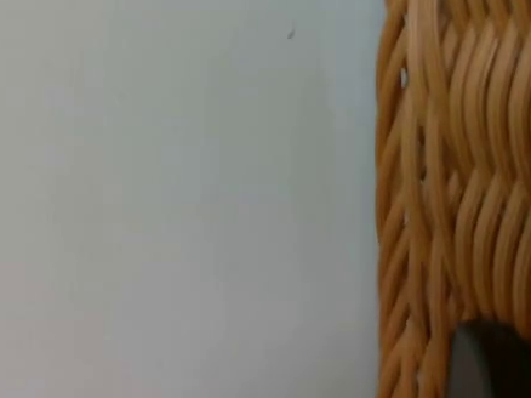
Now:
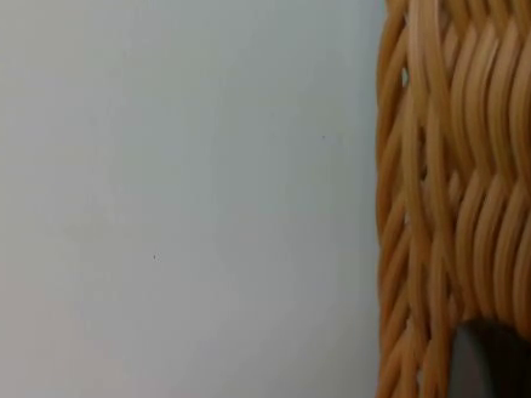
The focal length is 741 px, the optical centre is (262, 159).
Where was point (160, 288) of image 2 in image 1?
out of view
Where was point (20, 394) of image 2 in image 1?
out of view
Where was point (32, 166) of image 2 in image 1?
out of view
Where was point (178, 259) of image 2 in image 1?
out of view
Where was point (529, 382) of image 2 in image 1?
on the gripper
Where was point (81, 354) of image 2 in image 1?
out of view
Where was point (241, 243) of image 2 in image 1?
[28, 217]
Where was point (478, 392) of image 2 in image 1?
on the gripper
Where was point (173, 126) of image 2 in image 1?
out of view
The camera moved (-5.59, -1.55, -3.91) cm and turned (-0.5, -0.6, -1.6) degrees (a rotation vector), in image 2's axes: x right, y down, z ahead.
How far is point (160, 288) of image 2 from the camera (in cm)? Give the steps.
Match in image 1: out of view, so can't triangulate
Depth by eye ≈ 23.1 cm
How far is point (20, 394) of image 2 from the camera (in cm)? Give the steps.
Match in image 1: out of view, so can't triangulate
Depth by eye ≈ 21.1 cm
